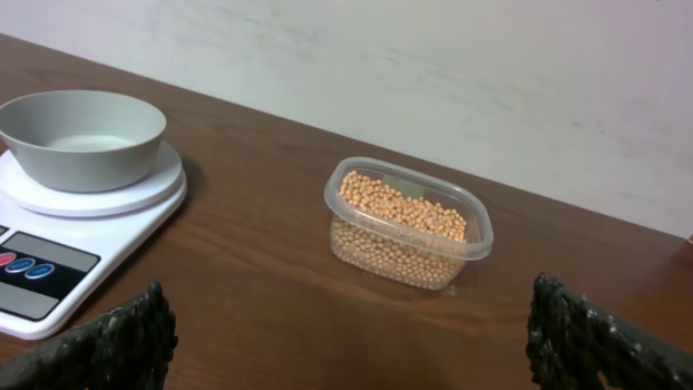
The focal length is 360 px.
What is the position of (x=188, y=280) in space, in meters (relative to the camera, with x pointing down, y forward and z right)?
(0.070, 0.297, -0.130)

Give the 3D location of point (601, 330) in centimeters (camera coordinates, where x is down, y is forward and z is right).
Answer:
(2.5, 6.7, 4.7)

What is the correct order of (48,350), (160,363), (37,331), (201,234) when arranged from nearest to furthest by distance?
(48,350) → (160,363) → (37,331) → (201,234)

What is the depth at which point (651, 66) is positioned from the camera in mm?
513

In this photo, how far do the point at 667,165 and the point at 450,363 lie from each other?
55.6cm

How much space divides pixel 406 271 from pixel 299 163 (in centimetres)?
23.5

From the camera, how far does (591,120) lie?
56.1cm

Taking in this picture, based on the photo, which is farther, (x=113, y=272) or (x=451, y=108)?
(x=451, y=108)

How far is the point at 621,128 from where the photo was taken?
1.842ft

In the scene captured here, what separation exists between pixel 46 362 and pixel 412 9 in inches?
21.97

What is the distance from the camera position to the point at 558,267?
439 millimetres

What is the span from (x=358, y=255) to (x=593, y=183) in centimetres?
49.6

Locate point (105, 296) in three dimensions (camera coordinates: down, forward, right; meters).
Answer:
(0.076, 0.266, -0.179)

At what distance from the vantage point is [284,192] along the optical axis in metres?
0.436

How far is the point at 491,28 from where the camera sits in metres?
0.513

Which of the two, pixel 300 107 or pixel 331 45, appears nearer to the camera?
pixel 331 45

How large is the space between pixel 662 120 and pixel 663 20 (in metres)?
0.148

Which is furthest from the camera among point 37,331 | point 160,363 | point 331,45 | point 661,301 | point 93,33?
point 93,33

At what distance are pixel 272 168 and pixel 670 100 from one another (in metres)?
0.590

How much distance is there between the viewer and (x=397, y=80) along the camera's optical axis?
56.5cm

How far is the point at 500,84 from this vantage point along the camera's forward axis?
550 mm

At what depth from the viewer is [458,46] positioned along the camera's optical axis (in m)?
0.529
